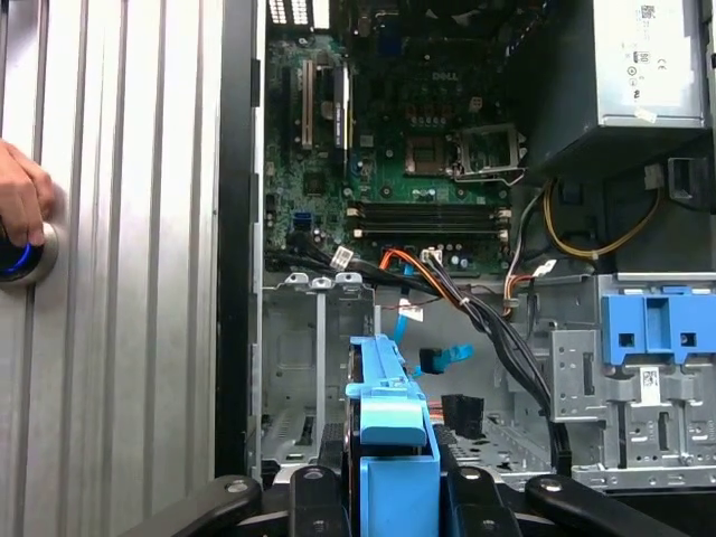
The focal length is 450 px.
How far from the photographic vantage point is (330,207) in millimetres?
437

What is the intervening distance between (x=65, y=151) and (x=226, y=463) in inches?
14.56

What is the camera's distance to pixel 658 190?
378 millimetres

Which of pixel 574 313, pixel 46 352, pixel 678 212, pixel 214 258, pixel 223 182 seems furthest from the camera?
pixel 46 352

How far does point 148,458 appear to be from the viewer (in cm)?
43.0

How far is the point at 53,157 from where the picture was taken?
17.53 inches

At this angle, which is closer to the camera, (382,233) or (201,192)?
(382,233)

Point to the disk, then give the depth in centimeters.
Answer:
(392,425), 12.0 centimeters

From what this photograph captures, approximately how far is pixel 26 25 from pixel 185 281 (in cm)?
31.4

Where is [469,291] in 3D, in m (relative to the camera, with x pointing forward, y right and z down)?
(0.440, 0.113, 0.018)

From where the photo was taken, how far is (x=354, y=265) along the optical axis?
366 millimetres

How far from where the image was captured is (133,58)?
1.498 feet

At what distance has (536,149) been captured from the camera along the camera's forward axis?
404 millimetres

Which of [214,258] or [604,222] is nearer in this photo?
[214,258]

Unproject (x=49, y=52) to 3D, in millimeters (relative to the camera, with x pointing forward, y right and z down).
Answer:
(453, -315, -229)

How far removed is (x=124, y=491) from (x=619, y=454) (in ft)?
1.415

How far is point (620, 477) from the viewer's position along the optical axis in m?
0.283

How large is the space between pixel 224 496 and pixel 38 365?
43.4 cm
